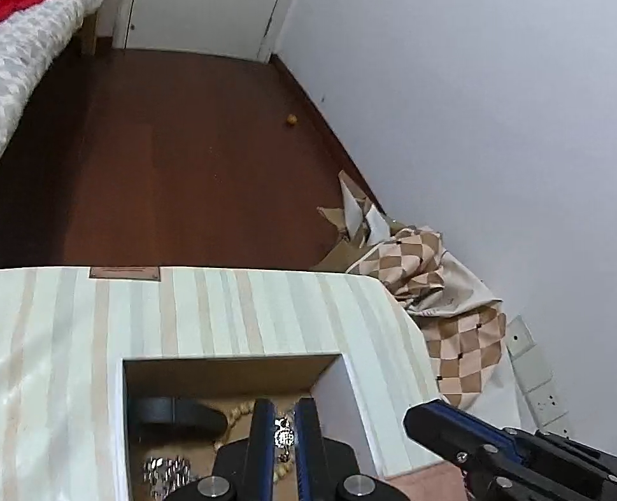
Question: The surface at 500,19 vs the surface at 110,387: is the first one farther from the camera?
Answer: yes

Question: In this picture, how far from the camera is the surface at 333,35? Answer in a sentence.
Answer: Measured from the camera, the surface at 333,35 is 157.0 centimetres away.

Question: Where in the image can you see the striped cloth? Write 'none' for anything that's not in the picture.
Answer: 11,372

